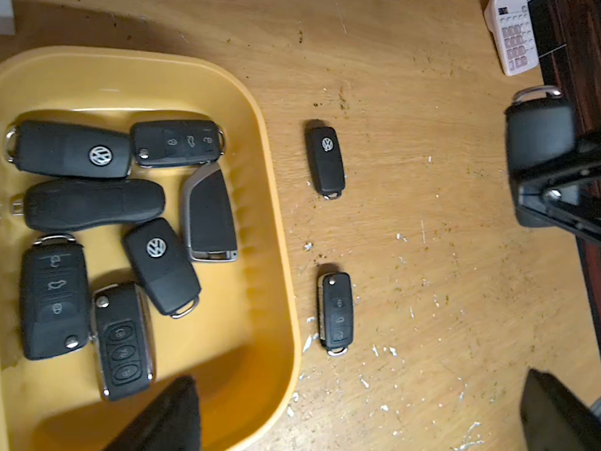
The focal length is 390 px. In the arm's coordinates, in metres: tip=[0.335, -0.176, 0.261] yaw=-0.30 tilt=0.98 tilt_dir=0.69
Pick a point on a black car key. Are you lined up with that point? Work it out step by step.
Black car key: at (540, 130)
Where the gripper would land if lowered straight down: (142, 333)
Gap right in the picture ≈ 0.116 m
Gap up in the picture ≈ 0.093 m
Picture right, in the arm's axes = (cos(yaw), sin(yaw)) = (cos(-0.30), sin(-0.30)) = (0.955, -0.296)
Picture up, in the arm's axes = (-sin(yaw), cos(yaw)) = (0.296, 0.955)
Move = gap right · picture right + gap up · picture up = 0.116 · (0.955, -0.296) + 0.093 · (0.296, 0.955) = (0.138, 0.054) m
Goal = tip + move = (0.335, -0.176) + (0.138, 0.054) = (0.473, -0.122) m
Distance to move = √(0.138² + 0.054²) = 0.148 m
Lined up (within 0.02 m)? 0.148 ≥ 0.02, so no
